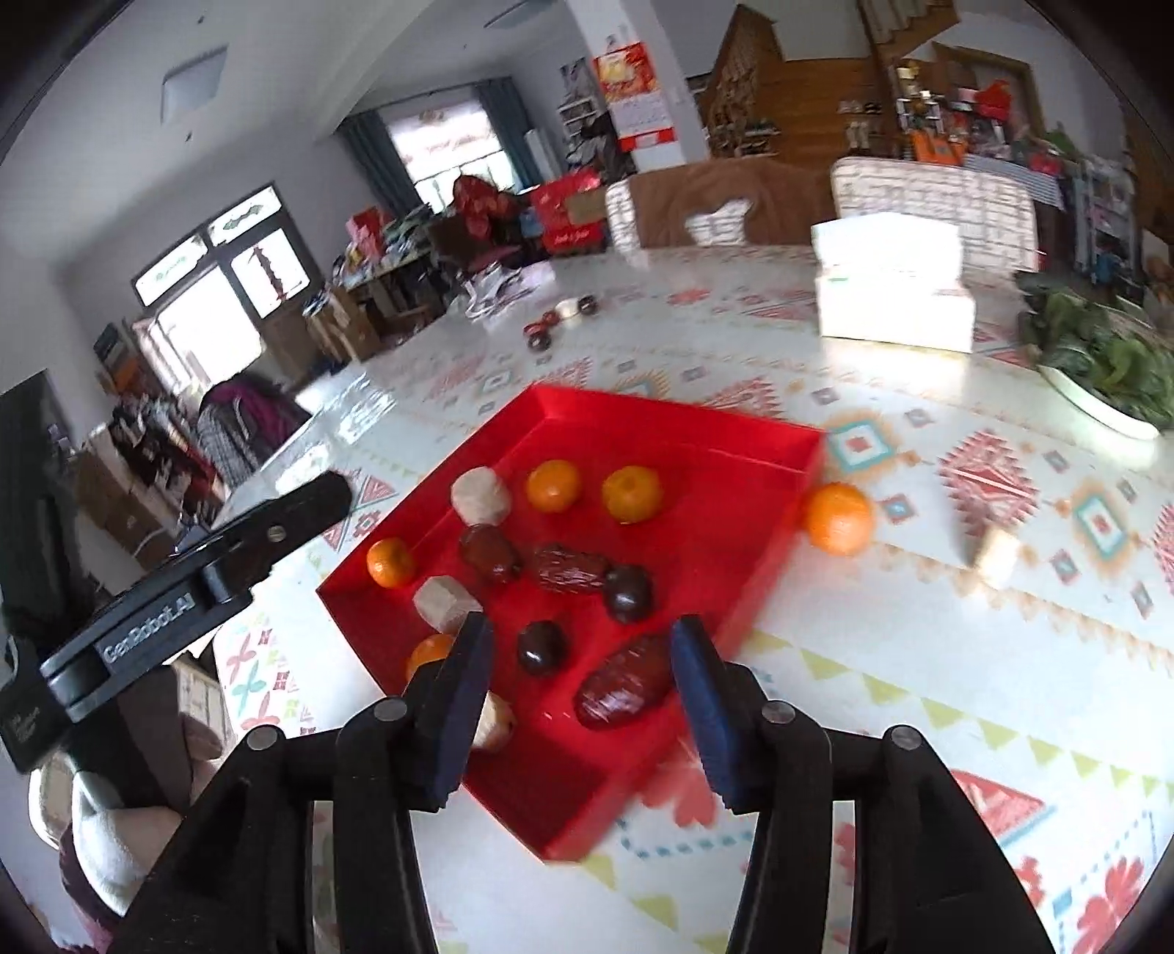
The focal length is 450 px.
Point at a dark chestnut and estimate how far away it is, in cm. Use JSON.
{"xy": [629, 584], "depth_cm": 20.4}
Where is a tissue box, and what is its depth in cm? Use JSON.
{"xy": [902, 310], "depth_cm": 26.9}
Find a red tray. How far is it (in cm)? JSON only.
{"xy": [735, 475], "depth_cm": 25.8}
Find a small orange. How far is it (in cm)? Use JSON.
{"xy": [837, 521], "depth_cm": 18.5}
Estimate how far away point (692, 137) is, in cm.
188.7
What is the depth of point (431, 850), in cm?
15.8
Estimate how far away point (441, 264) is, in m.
3.13
